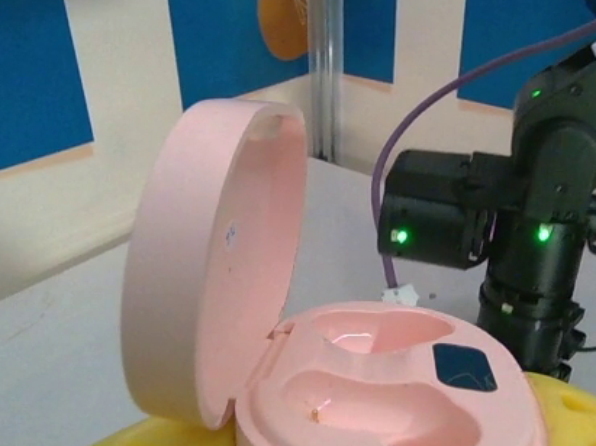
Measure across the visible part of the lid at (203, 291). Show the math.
Actual span ≈ 4.0 cm
Endpoints: (178, 418), (242, 100)
Span in pixels = √((242 − 178)² + (418 − 100)²) = 324 px
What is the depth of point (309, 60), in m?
0.920
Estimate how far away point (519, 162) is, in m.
0.308
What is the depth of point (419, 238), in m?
0.347
